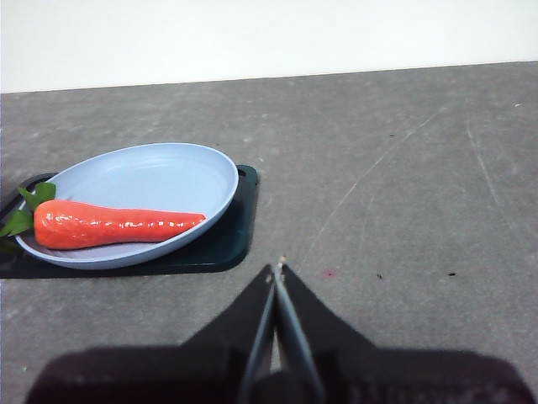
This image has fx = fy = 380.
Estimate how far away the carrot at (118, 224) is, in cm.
29.6
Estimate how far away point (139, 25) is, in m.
0.693
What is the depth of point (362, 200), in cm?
37.0
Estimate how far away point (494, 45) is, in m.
0.683
